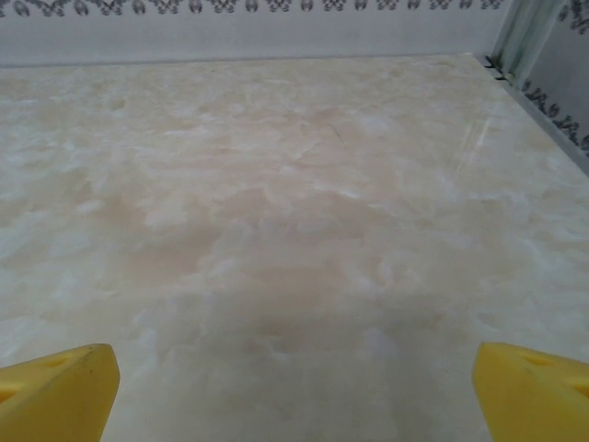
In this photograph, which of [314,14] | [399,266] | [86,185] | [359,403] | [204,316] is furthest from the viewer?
[314,14]

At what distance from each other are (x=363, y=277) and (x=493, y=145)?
6.99 inches

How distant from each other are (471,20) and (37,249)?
0.483 m

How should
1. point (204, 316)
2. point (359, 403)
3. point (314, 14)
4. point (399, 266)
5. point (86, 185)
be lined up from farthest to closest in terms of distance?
1. point (314, 14)
2. point (86, 185)
3. point (399, 266)
4. point (204, 316)
5. point (359, 403)

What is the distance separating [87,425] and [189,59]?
405mm

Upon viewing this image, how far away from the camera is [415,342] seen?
0.591ft

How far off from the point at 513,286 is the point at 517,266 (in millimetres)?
16

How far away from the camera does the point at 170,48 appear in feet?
1.314

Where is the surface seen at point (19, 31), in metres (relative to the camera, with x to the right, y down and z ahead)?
(-0.293, -0.206, 0.383)

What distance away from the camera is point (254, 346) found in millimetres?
178

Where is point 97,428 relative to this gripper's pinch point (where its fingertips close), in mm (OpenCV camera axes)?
(-48, 13, -8)

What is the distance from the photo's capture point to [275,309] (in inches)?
7.55

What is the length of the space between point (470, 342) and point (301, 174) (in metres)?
0.153

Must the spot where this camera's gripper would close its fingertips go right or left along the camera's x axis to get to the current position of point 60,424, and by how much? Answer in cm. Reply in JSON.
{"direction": "left", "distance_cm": 4.8}

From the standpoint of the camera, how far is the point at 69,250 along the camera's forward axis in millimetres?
216

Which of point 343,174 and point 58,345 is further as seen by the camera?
point 343,174

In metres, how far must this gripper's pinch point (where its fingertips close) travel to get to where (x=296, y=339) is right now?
0.090

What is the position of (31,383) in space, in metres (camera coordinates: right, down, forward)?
(-0.051, 0.031, 0.070)

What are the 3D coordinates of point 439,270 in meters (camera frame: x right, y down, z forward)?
(0.084, 0.026, 0.209)

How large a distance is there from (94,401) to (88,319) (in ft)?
0.392

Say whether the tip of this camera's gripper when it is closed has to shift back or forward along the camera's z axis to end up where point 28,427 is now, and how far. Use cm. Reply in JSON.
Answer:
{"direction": "back", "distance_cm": 2.9}

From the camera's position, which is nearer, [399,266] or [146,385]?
[146,385]

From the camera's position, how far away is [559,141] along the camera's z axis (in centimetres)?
29.7

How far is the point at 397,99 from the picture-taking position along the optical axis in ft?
1.113

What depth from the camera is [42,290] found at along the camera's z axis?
0.198 metres

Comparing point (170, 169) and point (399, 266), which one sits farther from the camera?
point (170, 169)

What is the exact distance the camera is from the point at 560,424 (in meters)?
0.066
